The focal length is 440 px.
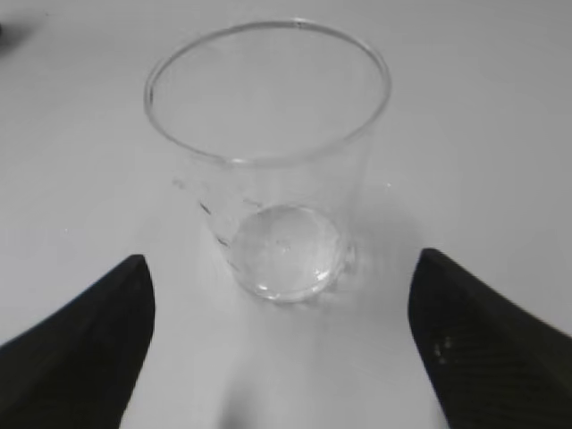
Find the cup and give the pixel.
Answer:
(273,152)

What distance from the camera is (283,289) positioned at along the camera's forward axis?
6.86 inches

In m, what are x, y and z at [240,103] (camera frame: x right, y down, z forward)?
(-0.019, -0.038, 0.177)

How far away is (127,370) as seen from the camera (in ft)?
0.34

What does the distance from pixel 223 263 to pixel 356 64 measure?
0.10 meters

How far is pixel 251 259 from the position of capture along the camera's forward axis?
154 mm

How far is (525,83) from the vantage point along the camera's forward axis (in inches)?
10.64

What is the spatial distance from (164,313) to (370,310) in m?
0.08

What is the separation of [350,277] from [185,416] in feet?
0.27

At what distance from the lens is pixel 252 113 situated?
0.19 m

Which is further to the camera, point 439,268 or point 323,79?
point 323,79

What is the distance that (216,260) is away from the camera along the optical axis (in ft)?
0.65

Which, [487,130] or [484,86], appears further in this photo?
[484,86]

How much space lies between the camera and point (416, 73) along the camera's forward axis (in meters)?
0.28

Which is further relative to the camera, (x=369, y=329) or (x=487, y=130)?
(x=487, y=130)

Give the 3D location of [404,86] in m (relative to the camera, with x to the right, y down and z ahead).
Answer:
(0.073, -0.070, 0.275)

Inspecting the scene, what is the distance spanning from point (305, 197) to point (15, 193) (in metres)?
0.18

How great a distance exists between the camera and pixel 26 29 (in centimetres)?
34.7
